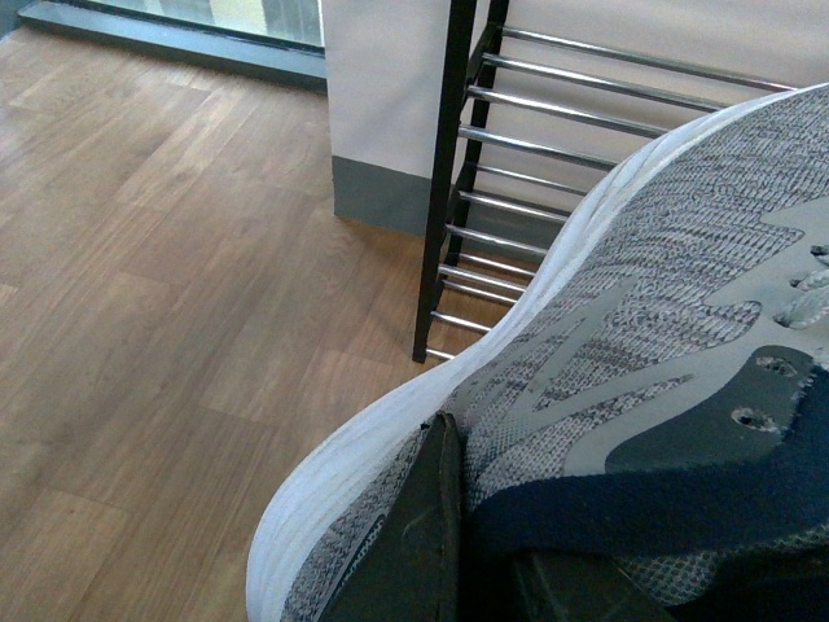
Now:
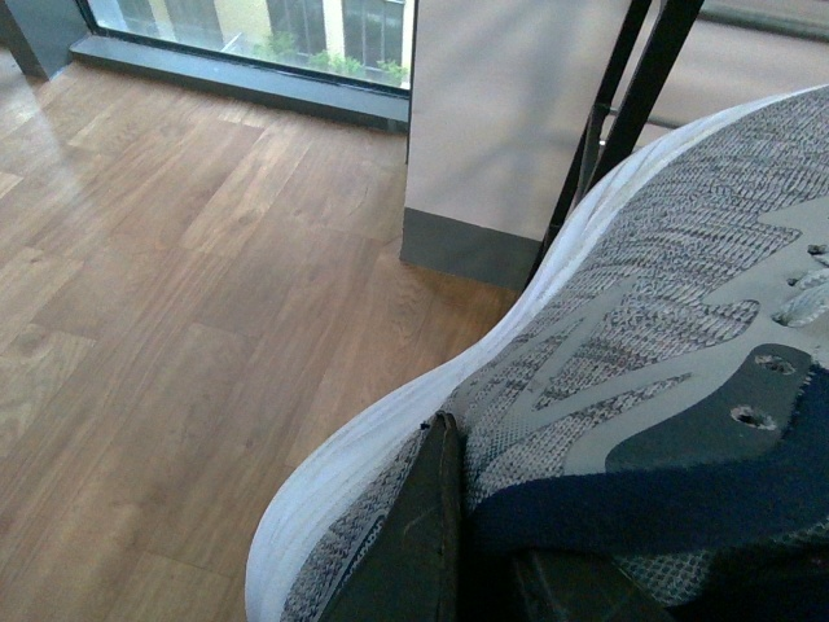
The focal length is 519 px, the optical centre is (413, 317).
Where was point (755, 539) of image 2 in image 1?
on the gripper
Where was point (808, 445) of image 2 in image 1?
on the gripper
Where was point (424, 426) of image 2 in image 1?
on the gripper
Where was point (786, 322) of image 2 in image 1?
moved
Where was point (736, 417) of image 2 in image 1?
on the gripper
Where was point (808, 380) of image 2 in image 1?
on the gripper
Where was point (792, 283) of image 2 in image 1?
moved
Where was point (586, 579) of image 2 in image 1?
on the gripper
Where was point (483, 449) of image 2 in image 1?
on the gripper
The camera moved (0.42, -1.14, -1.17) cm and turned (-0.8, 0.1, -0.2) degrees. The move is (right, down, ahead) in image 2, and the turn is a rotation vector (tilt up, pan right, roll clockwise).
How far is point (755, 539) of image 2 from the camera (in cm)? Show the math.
In image 1: it moves with the camera, so can't triangulate
Depth ≈ 6.2 cm
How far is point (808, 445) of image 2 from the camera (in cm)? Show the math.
In image 1: it moves with the camera, so can't triangulate
Depth ≈ 6.6 cm
